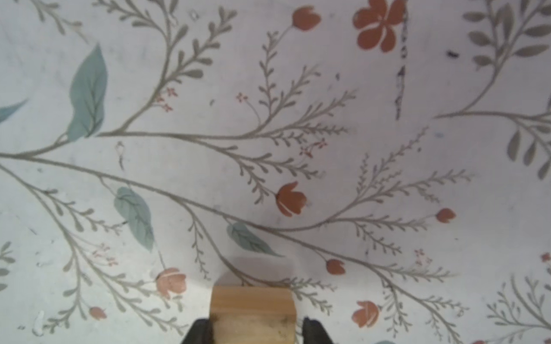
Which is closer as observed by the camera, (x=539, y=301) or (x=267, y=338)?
(x=267, y=338)

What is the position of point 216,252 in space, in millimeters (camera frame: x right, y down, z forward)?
(-22, 28, 106)

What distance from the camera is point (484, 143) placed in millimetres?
107

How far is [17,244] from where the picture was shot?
96mm

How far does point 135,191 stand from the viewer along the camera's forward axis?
0.317 feet

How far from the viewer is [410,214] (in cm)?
11.1

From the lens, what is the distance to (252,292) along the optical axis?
0.103 metres

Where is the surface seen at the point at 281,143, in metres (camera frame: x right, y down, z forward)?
(0.002, -0.009, 0.099)

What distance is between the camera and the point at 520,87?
0.340ft

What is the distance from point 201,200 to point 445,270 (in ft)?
0.322

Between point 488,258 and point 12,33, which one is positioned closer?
point 12,33

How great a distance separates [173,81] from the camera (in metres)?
0.090

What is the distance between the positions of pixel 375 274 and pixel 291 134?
6.2cm

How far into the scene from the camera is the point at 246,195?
0.334 feet

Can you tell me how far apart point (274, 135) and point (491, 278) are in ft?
0.340

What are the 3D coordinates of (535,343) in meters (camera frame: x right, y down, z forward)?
(0.112, 0.070, 0.132)

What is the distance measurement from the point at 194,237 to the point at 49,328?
0.219 feet

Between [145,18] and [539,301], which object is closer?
[145,18]

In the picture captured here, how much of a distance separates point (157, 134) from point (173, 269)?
0.154 feet

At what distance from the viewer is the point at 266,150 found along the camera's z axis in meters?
0.099

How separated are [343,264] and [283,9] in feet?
0.284
